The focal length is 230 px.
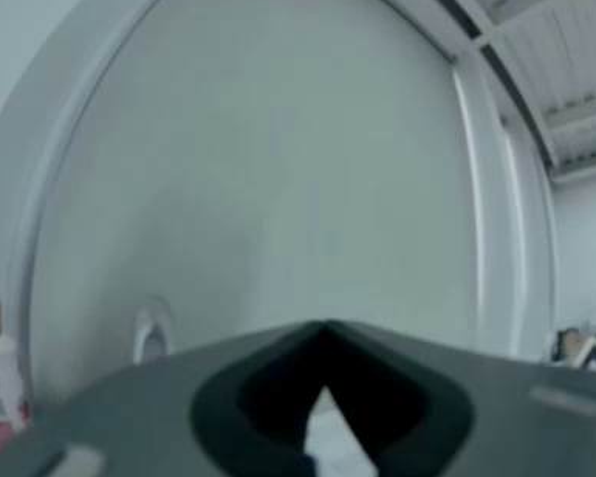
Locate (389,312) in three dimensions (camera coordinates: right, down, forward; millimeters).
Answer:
(241, 203, 594)

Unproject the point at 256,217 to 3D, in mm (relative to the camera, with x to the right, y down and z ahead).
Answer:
(-80, -39, 445)

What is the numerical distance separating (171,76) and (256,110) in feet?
0.630

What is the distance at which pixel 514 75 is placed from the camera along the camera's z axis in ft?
3.726

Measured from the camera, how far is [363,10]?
0.704 meters

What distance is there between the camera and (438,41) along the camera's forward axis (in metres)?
1.011

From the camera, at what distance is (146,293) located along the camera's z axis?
350 millimetres

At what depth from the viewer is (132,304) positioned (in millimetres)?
339

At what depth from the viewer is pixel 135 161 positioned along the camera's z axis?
1.149 feet

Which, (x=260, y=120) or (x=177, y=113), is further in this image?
(x=260, y=120)

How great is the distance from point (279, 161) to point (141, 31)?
43.1cm

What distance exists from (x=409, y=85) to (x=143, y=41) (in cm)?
94.3

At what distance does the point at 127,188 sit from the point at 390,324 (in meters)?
0.667

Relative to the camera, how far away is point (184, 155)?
1.278 feet

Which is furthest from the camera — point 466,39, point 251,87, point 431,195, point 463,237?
point 466,39

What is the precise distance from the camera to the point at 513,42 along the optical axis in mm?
994

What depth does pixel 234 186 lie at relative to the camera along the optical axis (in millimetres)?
430

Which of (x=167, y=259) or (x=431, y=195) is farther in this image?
(x=431, y=195)

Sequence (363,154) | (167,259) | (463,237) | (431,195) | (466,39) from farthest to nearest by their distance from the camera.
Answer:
(466,39), (463,237), (431,195), (363,154), (167,259)

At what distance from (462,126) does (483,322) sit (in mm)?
1058

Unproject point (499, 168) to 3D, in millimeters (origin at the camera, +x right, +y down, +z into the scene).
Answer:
(1030, -336, 909)

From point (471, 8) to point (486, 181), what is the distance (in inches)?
44.93

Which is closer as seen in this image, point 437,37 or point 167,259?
point 167,259
